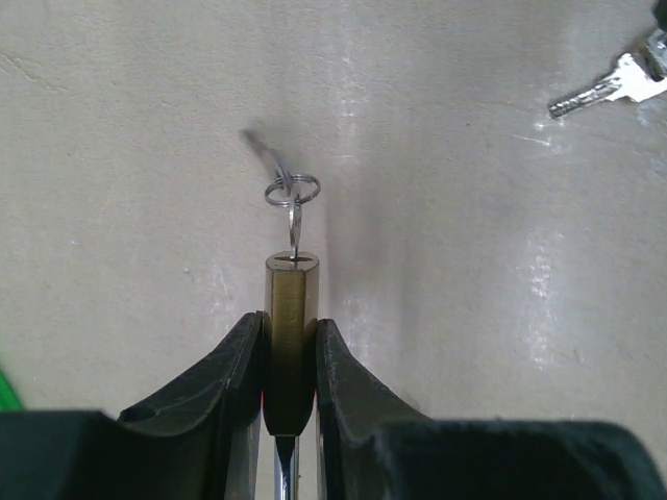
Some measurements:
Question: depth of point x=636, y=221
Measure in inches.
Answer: Roughly 7.0 in.

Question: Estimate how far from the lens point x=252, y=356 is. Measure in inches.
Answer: Its depth is about 4.1 in.

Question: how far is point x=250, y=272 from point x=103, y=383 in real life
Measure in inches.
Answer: Around 4.1 in, point to point.

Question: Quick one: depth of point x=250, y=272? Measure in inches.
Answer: That's 8.0 in.

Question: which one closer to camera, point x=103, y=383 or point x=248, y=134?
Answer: Point x=248, y=134.

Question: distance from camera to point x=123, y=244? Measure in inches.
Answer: 8.1 in.

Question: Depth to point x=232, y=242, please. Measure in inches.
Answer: Maybe 7.9 in.

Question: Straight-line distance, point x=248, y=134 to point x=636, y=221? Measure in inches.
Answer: Best guess: 6.3 in.

